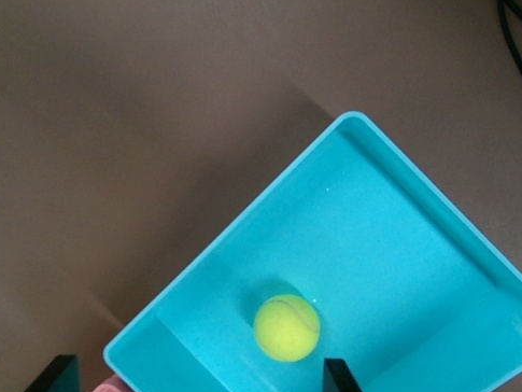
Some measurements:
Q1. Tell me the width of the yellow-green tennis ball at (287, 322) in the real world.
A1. 2.5 inches

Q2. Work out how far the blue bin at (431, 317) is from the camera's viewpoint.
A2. 16.8 inches

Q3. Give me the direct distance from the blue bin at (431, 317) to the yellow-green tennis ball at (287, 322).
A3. 6.1 inches

